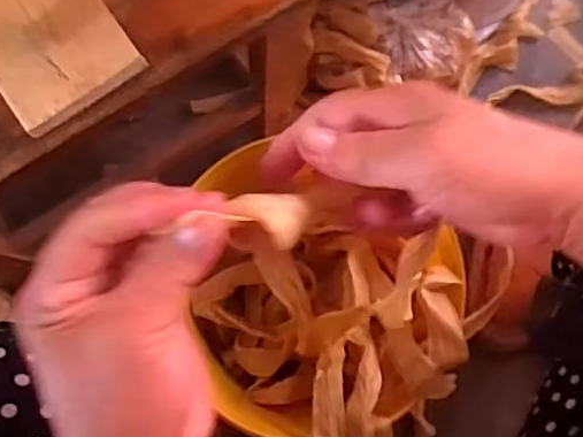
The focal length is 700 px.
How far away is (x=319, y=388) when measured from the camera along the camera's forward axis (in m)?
0.564

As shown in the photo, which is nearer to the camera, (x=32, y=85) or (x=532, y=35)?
(x=32, y=85)

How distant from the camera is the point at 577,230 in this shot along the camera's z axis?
0.276 meters

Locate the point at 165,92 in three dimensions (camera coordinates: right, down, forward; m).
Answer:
(-0.156, -0.157, 0.869)

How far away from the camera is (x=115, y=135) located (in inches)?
32.76

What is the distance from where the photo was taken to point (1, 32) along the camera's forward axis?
1.322 feet

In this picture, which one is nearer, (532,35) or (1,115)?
(1,115)

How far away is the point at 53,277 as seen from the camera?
0.266 meters

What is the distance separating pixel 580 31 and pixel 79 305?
804mm

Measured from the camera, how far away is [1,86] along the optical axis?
0.398 meters

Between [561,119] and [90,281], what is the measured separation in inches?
30.43

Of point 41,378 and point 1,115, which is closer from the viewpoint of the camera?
point 41,378

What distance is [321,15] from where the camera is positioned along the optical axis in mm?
800

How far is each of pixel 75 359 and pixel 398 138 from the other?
14.4 cm

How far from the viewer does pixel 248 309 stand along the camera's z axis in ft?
2.339

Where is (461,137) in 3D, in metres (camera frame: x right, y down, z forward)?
(0.064, -0.031, 0.261)

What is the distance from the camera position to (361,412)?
1.780ft

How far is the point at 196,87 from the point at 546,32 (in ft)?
1.466

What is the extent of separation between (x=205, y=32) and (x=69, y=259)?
0.203m

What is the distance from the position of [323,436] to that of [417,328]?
111 mm

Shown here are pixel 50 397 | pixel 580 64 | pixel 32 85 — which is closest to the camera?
pixel 50 397

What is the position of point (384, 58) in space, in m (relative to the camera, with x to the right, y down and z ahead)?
(0.104, -0.179, 0.770)

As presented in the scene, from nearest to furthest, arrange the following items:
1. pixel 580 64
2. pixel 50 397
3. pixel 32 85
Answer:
pixel 50 397 < pixel 32 85 < pixel 580 64
